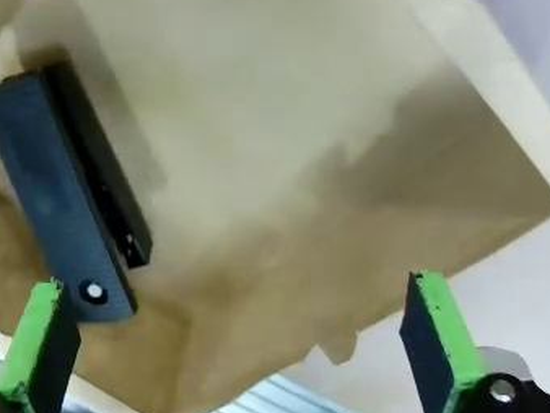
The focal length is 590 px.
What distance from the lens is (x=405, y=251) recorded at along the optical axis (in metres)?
0.24

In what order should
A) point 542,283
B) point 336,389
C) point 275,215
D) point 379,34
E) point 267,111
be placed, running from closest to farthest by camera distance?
1. point 379,34
2. point 267,111
3. point 275,215
4. point 542,283
5. point 336,389

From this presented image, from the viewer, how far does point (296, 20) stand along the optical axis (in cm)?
23.4

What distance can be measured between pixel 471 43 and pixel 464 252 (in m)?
0.09

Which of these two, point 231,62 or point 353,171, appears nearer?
point 231,62

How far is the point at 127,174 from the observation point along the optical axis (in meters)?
0.28

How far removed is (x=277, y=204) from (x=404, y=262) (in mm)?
78

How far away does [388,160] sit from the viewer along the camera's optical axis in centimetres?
26.9

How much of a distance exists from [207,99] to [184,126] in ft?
0.06

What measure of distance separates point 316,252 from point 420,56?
0.341ft

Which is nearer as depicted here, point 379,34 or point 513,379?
point 513,379

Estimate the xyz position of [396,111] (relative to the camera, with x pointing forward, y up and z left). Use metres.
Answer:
(0.257, 0.041, -0.054)

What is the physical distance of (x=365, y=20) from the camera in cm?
23.3

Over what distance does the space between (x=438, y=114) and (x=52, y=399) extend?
0.655 feet

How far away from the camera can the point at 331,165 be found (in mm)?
275

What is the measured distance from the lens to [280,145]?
0.27m

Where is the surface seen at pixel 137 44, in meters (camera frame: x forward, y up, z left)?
(0.242, 0.069, 0.059)

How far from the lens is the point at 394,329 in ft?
1.14

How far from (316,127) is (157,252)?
0.11 meters

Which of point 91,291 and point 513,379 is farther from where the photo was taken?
point 91,291

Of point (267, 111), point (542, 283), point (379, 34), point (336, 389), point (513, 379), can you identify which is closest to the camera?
point (513, 379)

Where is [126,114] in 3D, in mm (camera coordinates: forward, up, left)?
(263, 42, 68)

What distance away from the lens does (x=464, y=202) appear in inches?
9.07
